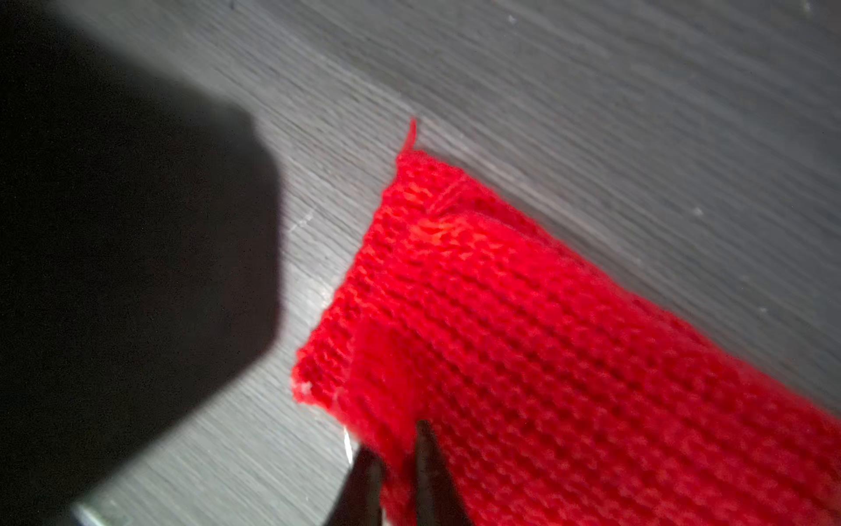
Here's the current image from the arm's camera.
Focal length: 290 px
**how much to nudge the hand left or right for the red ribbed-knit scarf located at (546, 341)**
3.6 centimetres to the right

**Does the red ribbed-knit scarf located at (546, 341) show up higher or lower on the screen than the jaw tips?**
higher

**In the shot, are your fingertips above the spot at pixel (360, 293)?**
no

